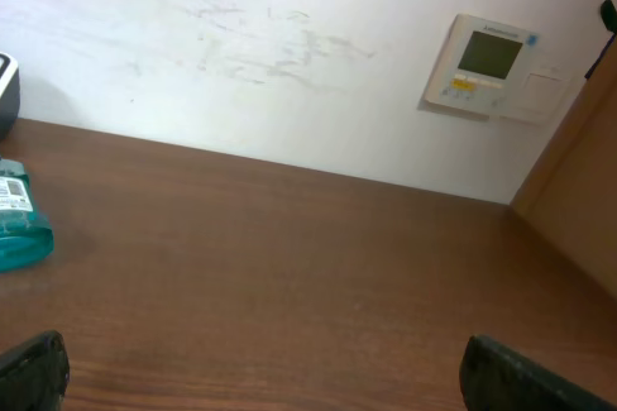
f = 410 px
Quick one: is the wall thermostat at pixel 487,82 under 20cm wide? Yes.
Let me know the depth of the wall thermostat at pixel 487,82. About 61.8cm.
